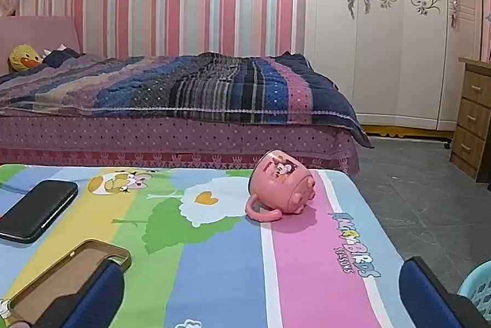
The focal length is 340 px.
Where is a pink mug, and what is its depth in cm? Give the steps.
Pixel: (281, 183)
Edges: (251, 175), (303, 207)
Size in pixels = sqrt((303 - 251)**2 + (207 - 175)**2) = 61 px
True size ~ 8.4 cm
Depth = focal length * true size / size in pixels = 340 * 8.4 / 61 = 46.8 cm
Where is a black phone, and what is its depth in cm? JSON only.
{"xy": [28, 218], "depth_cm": 39.0}
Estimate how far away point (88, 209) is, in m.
0.452
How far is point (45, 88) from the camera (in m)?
1.389
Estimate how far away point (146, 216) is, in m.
0.448
